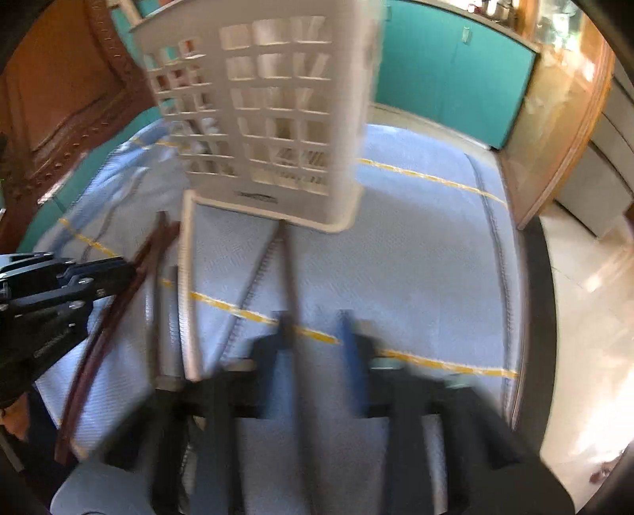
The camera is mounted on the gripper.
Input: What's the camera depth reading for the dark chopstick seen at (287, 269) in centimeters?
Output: 15.0
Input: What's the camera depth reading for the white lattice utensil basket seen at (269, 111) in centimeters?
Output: 10.4
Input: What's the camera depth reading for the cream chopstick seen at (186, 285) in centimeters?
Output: 14.1
